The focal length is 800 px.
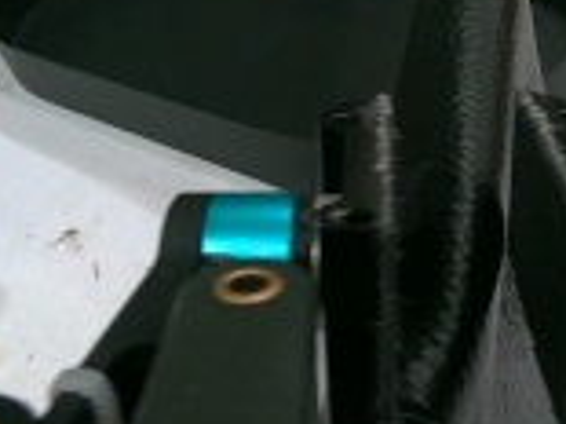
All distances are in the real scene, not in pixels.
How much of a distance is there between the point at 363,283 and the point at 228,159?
0.691 feet

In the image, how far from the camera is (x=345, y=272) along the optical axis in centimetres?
8.1

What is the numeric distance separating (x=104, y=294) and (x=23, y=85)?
5.81 inches

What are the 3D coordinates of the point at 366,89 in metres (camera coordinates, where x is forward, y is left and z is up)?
(0.303, -0.033, 0.047)

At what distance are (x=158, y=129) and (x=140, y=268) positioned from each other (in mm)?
62

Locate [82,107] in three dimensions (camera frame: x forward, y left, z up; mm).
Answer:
(341, 81, 43)

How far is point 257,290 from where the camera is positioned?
0.078 meters

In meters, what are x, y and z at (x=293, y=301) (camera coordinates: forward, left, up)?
(0.075, -0.001, -0.008)

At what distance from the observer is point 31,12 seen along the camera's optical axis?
420 mm

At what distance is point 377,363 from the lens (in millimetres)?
84

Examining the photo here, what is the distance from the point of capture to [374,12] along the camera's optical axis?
0.336 meters

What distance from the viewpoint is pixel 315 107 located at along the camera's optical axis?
30.3cm

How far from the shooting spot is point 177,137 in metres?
0.303

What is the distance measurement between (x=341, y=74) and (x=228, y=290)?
245mm

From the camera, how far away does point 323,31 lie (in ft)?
1.108

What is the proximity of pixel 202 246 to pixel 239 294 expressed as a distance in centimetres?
1.7

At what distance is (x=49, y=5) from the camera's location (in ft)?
1.385
